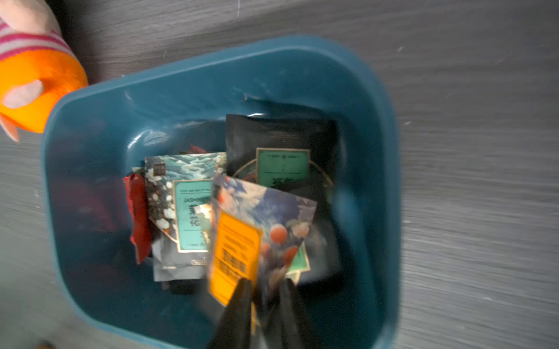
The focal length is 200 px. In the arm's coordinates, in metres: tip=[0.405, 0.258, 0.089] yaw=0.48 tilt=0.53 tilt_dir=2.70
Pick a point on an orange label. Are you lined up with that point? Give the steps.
Orange label: at (237, 242)
Where the gripper would land: (290, 256)
Offset right in the image ≈ -0.021 m
Offset up in the image ≈ 0.016 m
Image right, in the arm's axes = (cos(yaw), sin(yaw)) = (cos(0.48), sin(0.48)) = (0.887, 0.462)
Image up, in the arm's axes = (-sin(yaw), cos(yaw)) = (-0.462, 0.887)
Move = offset right × image right + offset up × image up = -0.021 × (0.887, 0.462) + 0.016 × (-0.462, 0.887) = (-0.026, 0.004) m
New position = tip + move = (0.405, 0.258) + (-0.026, 0.004) = (0.379, 0.262) m
Length of the move = √((-0.026)² + 0.004²) = 0.026 m
Lined up (within 0.02 m)? 0.026 ≥ 0.02, so no
